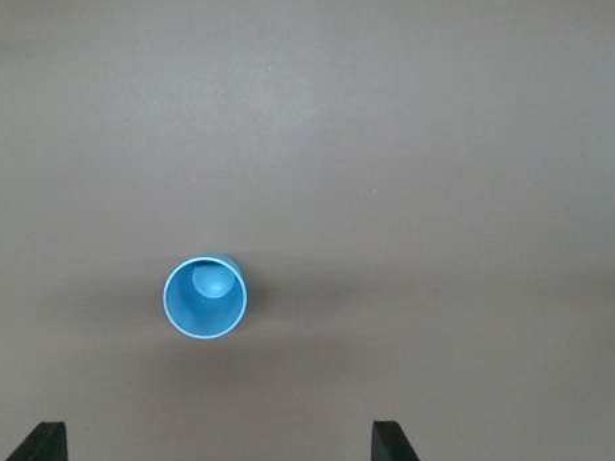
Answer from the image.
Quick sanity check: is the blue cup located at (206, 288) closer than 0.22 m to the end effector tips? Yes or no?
no

